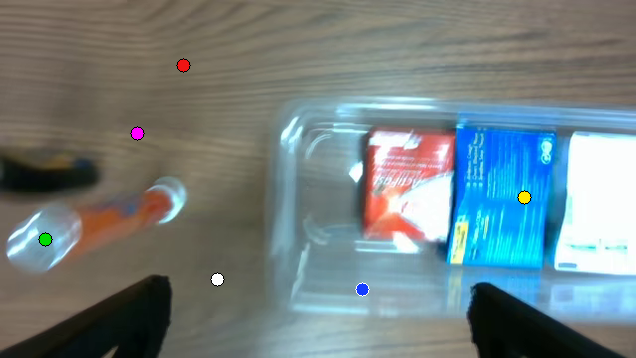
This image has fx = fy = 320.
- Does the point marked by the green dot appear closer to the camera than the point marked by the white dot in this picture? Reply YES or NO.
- YES
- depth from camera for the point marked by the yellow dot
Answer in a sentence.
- The range from the camera to the point marked by the yellow dot is 25.5 cm.
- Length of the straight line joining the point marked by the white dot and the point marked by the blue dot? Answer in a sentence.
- Measured point to point, the point marked by the white dot and the point marked by the blue dot are 13.7 cm apart.
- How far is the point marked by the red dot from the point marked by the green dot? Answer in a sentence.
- The direct distance between the point marked by the red dot and the point marked by the green dot works out to 18.2 cm.
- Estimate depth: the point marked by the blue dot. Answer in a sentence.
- The point marked by the blue dot appears at a camera distance of 30.2 cm.
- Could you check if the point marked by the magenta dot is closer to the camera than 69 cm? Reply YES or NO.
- YES
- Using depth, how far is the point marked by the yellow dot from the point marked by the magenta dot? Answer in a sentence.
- The real-world distance between the point marked by the yellow dot and the point marked by the magenta dot is approximately 33.5 cm.
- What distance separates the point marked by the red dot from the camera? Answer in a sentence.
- Looking through the camera, the point marked by the red dot is about 28.6 cm away.
